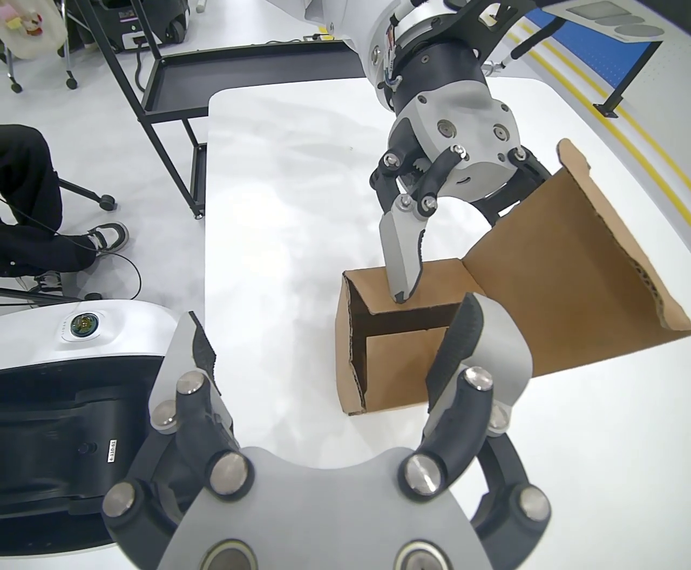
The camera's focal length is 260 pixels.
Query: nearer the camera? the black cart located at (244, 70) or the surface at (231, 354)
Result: The surface at (231, 354) is in front.
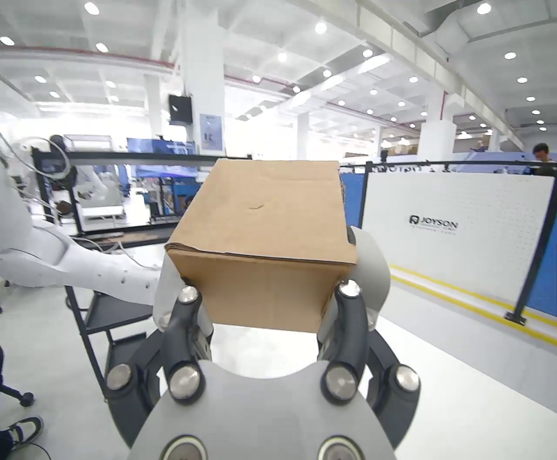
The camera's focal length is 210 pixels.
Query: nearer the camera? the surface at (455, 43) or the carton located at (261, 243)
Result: The carton located at (261, 243) is in front.
